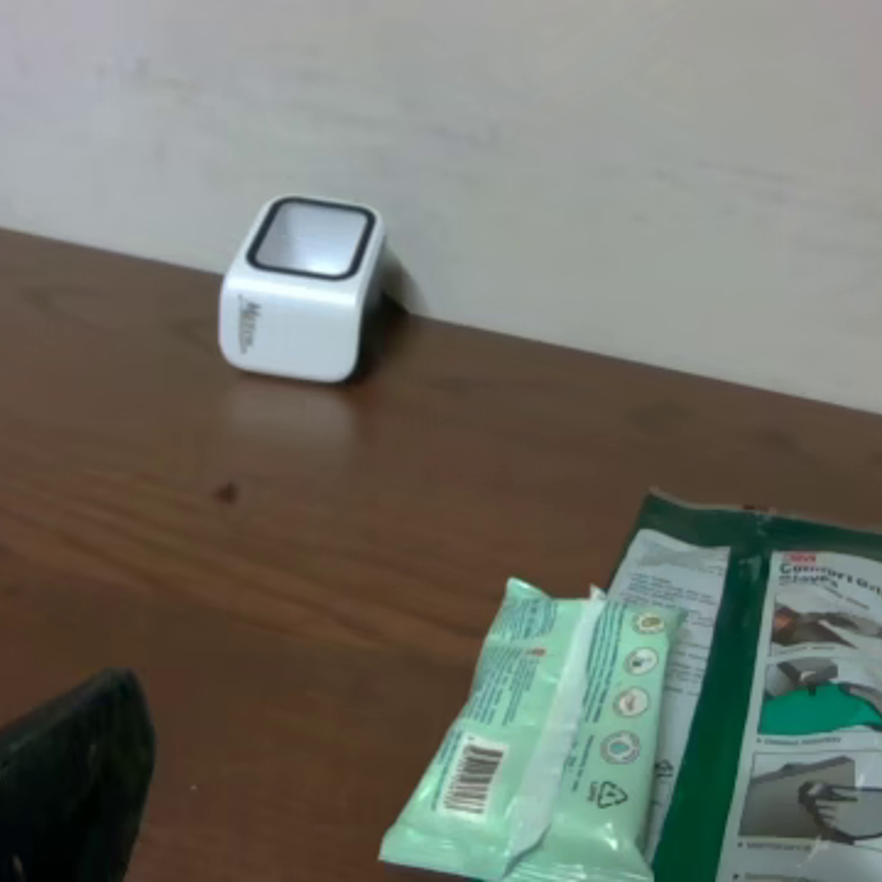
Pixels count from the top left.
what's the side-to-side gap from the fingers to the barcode Left 0.019 m
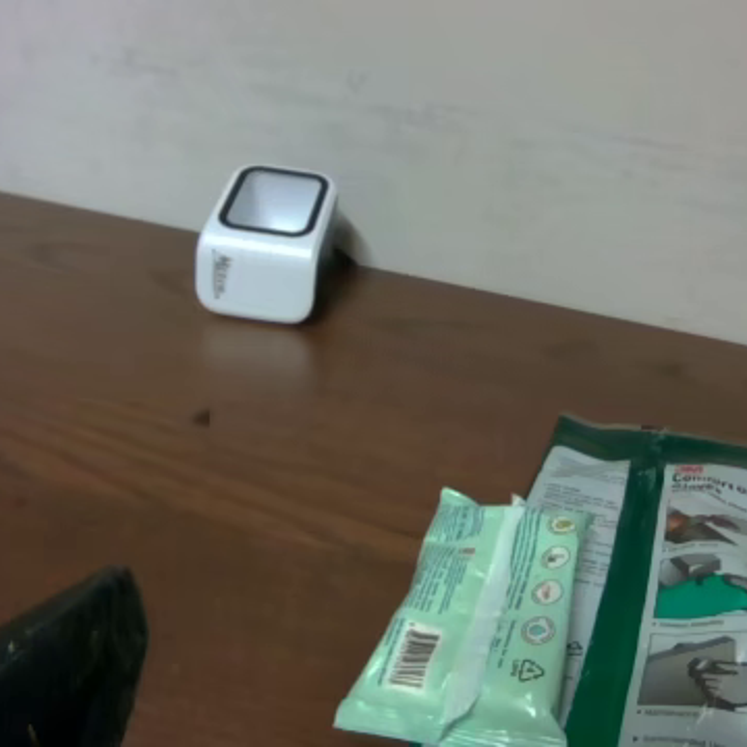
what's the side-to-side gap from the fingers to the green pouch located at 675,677 Right 0.076 m
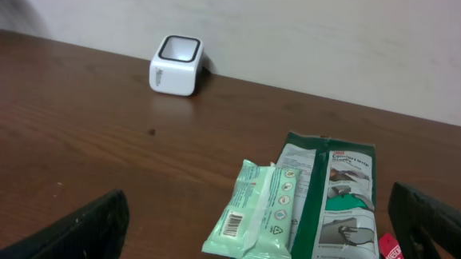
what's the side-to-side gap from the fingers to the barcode Left 0.019 m
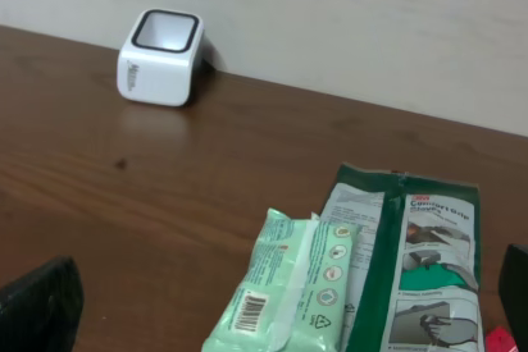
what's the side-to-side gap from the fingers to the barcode Left 0.019 m
